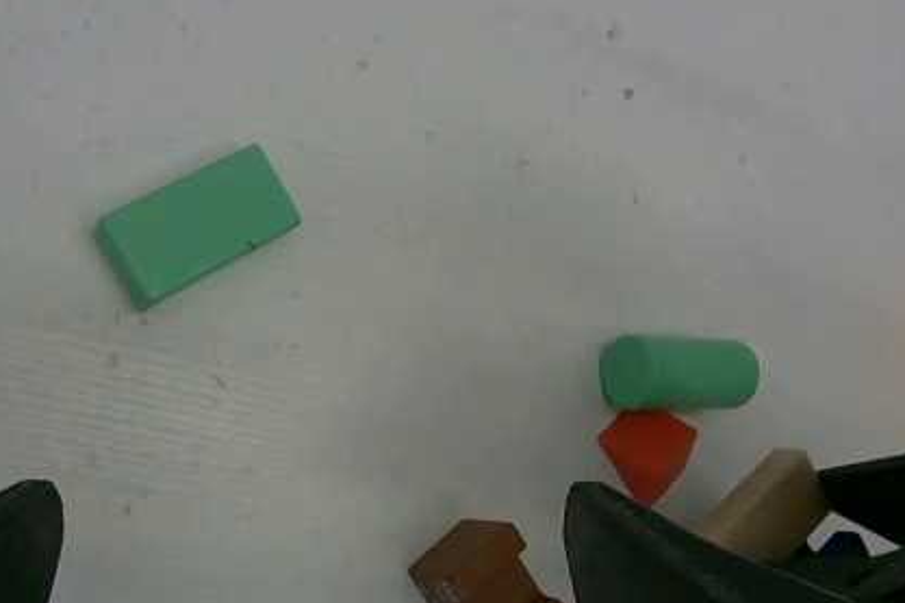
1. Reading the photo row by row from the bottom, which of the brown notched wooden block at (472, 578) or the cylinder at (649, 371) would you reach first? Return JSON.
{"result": "the brown notched wooden block"}
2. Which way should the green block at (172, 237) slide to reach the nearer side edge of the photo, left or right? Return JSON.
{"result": "left"}
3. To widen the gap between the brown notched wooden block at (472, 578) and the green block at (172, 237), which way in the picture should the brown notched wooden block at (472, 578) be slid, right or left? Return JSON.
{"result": "right"}
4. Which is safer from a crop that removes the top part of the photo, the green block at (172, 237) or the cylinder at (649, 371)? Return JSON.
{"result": "the cylinder"}
